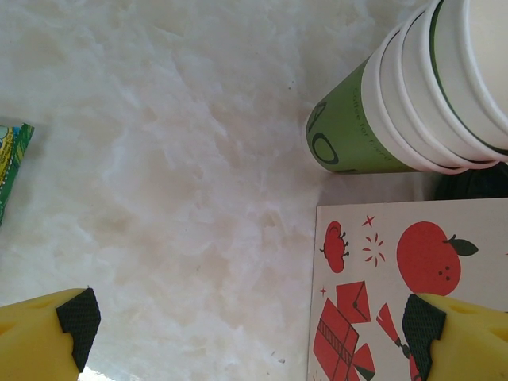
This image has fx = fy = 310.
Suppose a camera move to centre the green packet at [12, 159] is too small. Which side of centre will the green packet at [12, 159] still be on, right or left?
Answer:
left
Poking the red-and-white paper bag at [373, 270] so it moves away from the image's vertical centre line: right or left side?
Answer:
left
